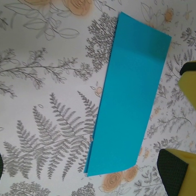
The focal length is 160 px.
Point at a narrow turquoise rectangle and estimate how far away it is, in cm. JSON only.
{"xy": [130, 98], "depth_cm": 20.5}
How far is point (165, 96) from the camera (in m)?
0.254
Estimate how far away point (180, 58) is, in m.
0.252
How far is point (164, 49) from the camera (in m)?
0.222
